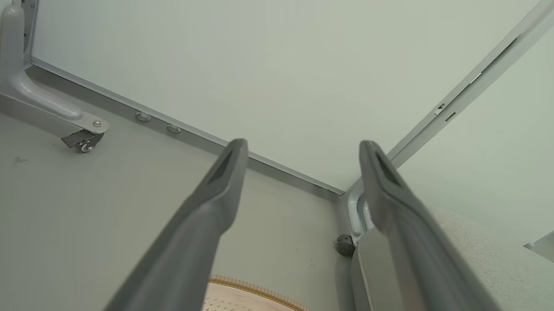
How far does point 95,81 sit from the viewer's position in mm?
681

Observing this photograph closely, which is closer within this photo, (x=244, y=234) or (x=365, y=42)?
(x=365, y=42)

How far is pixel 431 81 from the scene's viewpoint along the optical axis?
0.693 meters

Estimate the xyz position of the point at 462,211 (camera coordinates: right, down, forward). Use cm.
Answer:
(70.7, 21.5, 103.1)

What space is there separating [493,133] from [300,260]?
68.6 centimetres

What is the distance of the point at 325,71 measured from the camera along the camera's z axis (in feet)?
2.206

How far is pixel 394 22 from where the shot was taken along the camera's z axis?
59.7cm

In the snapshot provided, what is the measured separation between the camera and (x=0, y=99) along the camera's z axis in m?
0.612

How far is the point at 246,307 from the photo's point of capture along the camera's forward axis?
0.491 meters

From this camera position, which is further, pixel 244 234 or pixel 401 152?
pixel 401 152

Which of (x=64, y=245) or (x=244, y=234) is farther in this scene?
(x=244, y=234)

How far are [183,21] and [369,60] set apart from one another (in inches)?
17.19

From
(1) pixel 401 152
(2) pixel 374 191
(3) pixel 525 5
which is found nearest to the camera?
(2) pixel 374 191

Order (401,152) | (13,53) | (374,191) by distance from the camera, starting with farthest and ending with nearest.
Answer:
1. (401,152)
2. (13,53)
3. (374,191)

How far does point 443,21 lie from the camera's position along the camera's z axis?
0.594 metres

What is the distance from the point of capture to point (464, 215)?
1.047 meters

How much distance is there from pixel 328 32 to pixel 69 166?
63.1 centimetres

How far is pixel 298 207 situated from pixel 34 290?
24.79 inches

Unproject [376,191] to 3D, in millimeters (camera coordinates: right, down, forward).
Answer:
(31, 11, 85)

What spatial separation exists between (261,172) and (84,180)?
1.544 feet

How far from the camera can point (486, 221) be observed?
107.4 cm

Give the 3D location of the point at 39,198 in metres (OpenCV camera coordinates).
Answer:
(-0.441, 0.080, 0.537)

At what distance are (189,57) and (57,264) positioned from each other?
0.468 m
